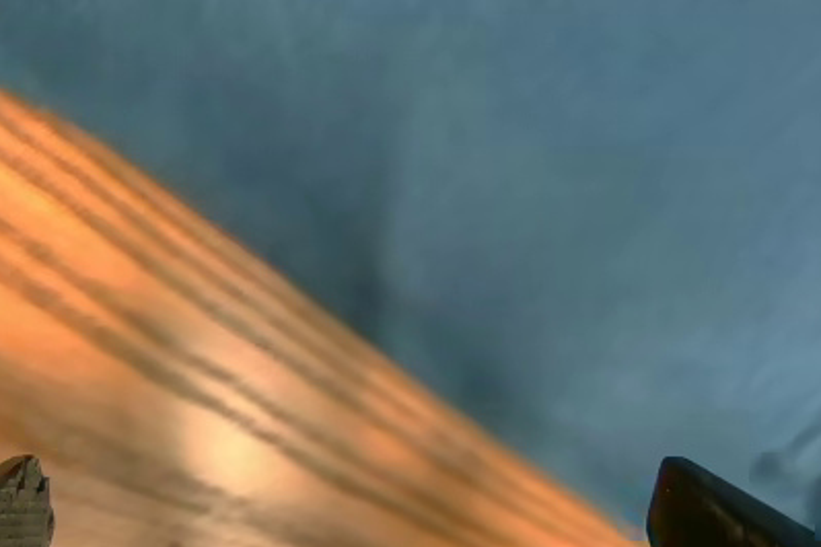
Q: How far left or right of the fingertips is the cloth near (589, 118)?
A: 6.2 centimeters right
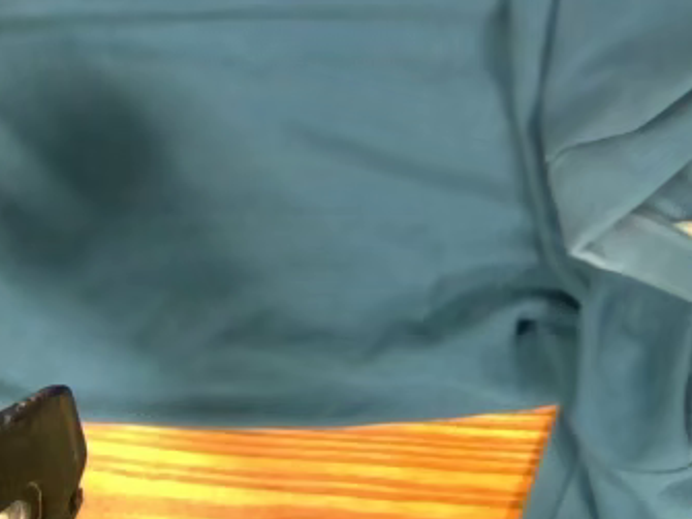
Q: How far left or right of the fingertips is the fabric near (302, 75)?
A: 6.3 centimeters left
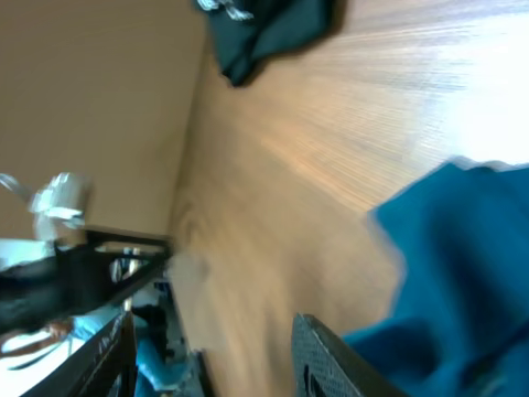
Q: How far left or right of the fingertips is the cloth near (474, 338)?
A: 9.7 centimeters right
